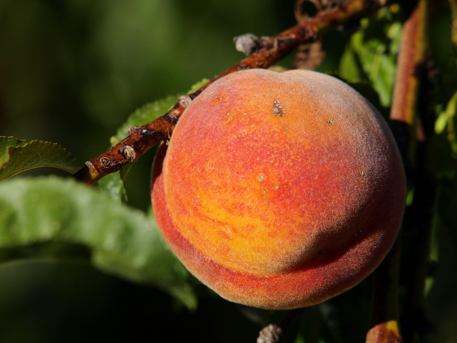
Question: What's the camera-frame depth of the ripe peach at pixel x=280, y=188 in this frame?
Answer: Approximately 14.5cm.

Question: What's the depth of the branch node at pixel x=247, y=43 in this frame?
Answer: Approximately 17.8cm.

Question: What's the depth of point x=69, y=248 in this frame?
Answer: Approximately 13.0cm.

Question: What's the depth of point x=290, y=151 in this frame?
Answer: Approximately 14.7cm.

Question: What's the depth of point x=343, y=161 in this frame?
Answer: Approximately 14.9cm.

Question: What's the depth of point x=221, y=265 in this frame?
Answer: Approximately 15.5cm.

